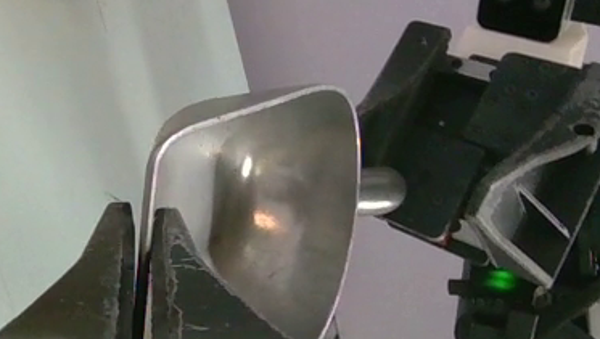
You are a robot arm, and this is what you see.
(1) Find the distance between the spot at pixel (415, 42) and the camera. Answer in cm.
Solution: 36.2 cm
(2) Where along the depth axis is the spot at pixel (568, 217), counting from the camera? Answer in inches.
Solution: 12.1 in
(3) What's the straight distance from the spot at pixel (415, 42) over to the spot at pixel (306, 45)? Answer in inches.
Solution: 18.8 in
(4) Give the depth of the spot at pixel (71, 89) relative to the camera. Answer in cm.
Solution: 50.1 cm
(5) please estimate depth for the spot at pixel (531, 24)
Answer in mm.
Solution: 371 mm
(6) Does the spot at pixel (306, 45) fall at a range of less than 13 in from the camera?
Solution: no
